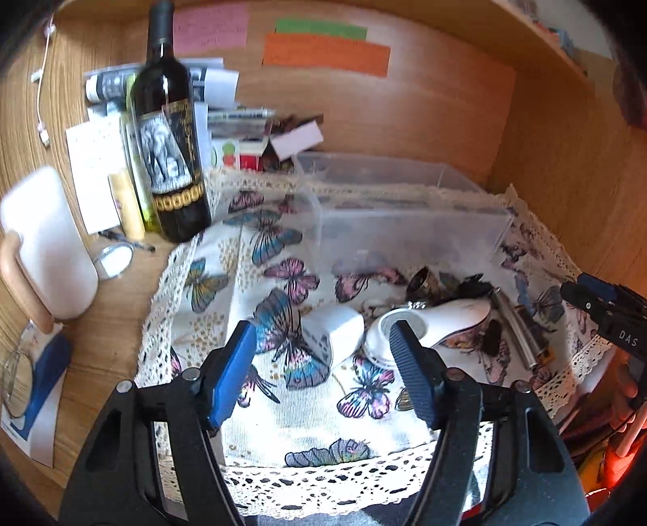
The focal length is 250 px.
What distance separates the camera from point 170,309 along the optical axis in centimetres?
18.6

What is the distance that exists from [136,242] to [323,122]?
0.344 m

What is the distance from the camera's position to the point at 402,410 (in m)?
0.145

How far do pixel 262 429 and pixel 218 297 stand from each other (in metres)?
0.120

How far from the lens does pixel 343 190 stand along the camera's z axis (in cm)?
36.2

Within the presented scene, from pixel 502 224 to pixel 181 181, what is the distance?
1.231 feet

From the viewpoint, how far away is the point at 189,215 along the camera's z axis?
0.825ft

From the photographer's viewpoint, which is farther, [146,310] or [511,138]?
[511,138]

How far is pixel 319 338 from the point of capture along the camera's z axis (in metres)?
0.163

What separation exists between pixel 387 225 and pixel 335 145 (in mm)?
266

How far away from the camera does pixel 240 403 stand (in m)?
0.137

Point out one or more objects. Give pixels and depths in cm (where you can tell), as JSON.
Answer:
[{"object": "metal tube", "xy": [519, 329], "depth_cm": 19.7}, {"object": "small white block", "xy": [338, 334], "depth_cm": 15.4}, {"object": "wine bottle", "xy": [172, 133], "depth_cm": 18.4}, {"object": "butterfly cloth", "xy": [283, 409], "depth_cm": 14.0}, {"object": "clear plastic box", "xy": [409, 226]}, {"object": "white jug", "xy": [45, 247]}]

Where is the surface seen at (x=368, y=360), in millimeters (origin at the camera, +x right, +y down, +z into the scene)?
(34, 75, 177)

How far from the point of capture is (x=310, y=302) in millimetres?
215

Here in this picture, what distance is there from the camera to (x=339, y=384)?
0.159m

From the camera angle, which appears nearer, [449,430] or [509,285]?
[449,430]

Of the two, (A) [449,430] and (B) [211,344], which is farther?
(B) [211,344]

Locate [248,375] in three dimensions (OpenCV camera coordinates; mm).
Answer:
(-52, 79, 154)
